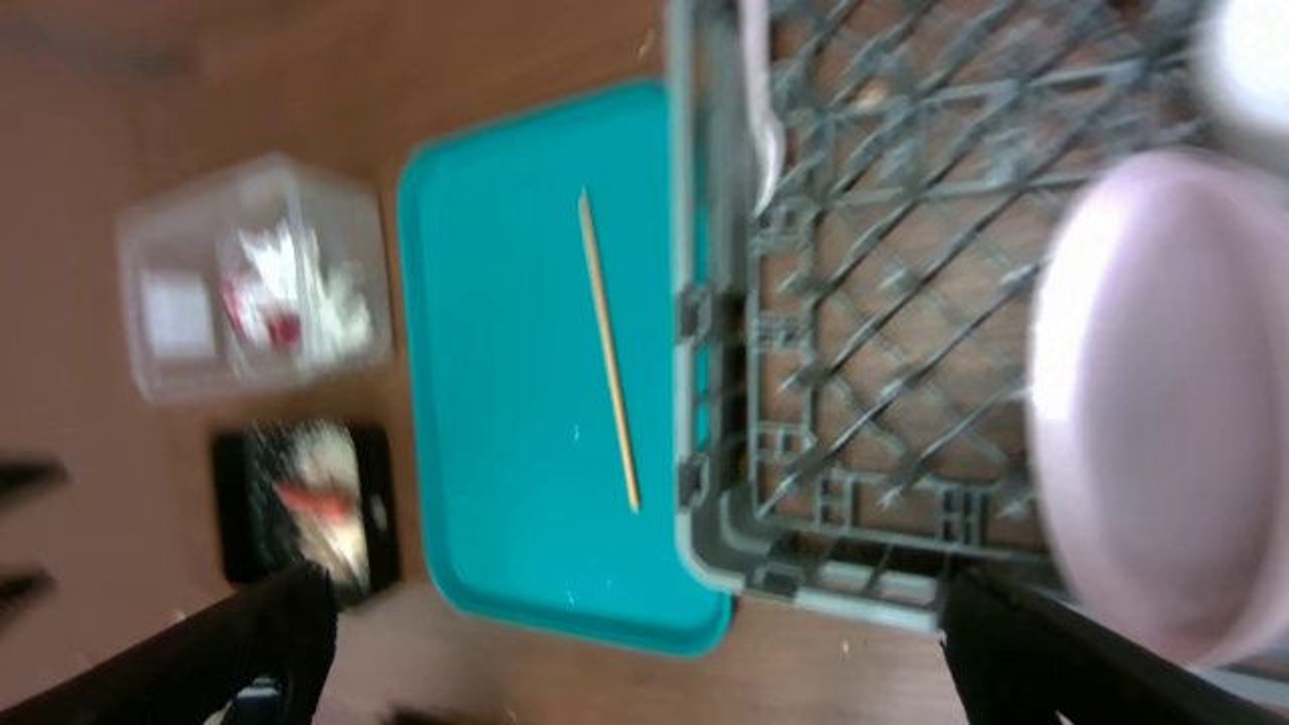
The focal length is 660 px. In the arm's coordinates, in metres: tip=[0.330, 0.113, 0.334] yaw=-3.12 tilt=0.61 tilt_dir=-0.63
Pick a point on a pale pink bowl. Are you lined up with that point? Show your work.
Pale pink bowl: pixel (1161, 311)
Spot straight below the gripper: (918, 382)
Error right in the image ≈ 0.099 m
Error up in the image ≈ 0.043 m
Image right, in the arm's axes = (cos(yaw), sin(yaw)) = (cos(-3.12), sin(-3.12)) = (-1.000, -0.022)
Image up, in the arm's axes = (-sin(yaw), cos(yaw)) = (0.022, -1.000)
Move = error right · image right + error up · image up = 0.099 · (-1.000, -0.022) + 0.043 · (0.022, -1.000) = (-0.098, -0.045) m
New position = tip + move = (0.330, 0.113) + (-0.098, -0.045) = (0.232, 0.068) m
Distance to move = √((-0.098)² + (-0.045)²) = 0.108 m
Lined up (within 0.02 m)? 0.108 ≥ 0.02, so no
